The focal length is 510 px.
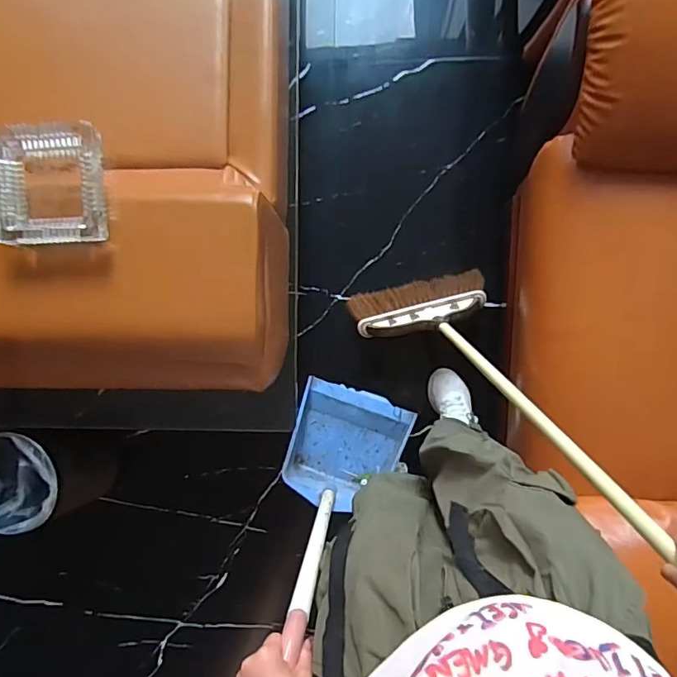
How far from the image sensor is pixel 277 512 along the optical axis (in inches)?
51.05

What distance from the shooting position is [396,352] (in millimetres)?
1851

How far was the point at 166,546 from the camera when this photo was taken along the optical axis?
51.16 inches

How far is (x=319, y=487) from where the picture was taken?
110.5cm

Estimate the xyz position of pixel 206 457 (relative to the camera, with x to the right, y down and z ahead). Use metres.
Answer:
(-0.348, 0.318, 1.310)

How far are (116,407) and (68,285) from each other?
485mm

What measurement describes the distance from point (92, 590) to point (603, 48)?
159.1 centimetres

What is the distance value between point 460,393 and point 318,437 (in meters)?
0.361

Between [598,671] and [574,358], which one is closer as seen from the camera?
[598,671]

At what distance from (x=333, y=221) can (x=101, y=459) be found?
2.778 feet

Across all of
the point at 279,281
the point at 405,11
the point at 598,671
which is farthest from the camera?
the point at 405,11

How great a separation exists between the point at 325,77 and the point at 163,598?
1.387m

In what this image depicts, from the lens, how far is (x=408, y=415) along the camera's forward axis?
1.157m

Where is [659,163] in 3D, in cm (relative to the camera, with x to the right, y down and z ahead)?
(53.8, -28.9, 87.7)

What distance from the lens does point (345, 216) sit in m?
1.302

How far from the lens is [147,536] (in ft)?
4.272

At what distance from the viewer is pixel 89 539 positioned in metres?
1.291

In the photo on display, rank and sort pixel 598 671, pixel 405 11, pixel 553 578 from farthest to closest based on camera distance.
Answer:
pixel 405 11 → pixel 553 578 → pixel 598 671

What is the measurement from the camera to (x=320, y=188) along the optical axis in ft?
4.302

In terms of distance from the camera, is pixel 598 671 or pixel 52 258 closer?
pixel 598 671

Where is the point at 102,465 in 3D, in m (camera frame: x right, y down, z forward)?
(-0.609, 0.334, 1.290)

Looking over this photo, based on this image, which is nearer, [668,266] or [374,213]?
[668,266]

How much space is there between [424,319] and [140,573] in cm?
99.1
